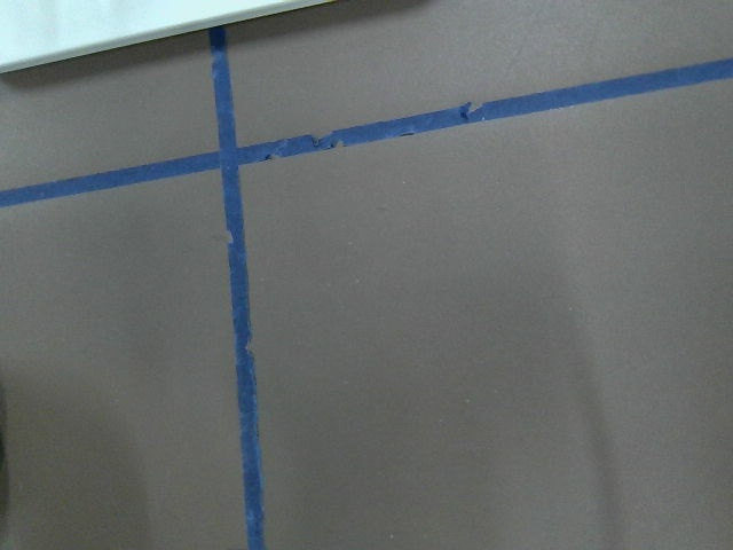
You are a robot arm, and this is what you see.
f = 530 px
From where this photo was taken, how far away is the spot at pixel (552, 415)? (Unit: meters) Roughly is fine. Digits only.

0.25

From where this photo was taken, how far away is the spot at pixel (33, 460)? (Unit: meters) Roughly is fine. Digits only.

0.28

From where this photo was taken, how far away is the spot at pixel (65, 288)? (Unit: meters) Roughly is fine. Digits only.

0.29

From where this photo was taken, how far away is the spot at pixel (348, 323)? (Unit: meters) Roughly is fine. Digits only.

0.27

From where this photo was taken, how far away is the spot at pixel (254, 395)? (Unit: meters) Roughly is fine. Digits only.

0.27

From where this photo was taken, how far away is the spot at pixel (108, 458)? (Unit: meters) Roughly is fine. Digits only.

0.28

